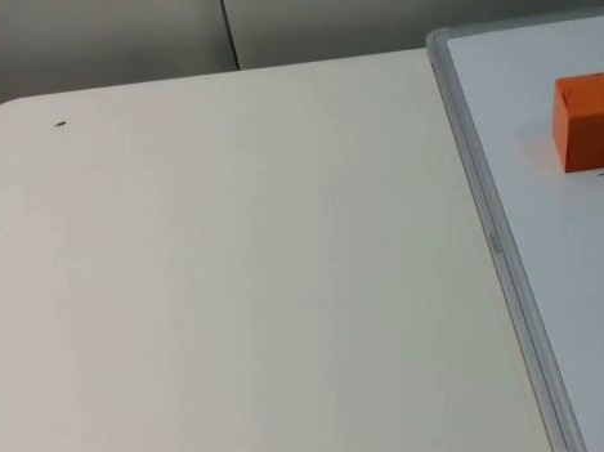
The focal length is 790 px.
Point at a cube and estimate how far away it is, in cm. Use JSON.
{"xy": [595, 122], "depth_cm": 56.9}
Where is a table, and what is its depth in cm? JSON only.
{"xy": [219, 321], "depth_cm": 53.8}
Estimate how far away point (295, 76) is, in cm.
74.0
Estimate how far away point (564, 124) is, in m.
0.581
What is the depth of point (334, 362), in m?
0.508
